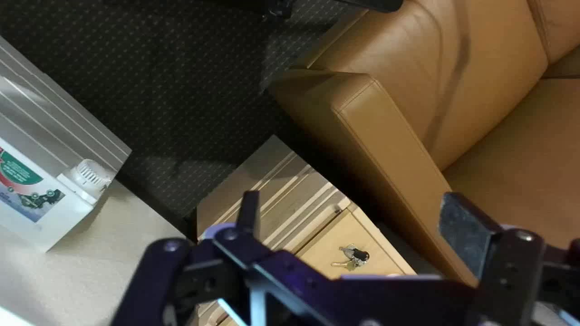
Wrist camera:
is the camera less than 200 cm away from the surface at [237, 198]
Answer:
yes
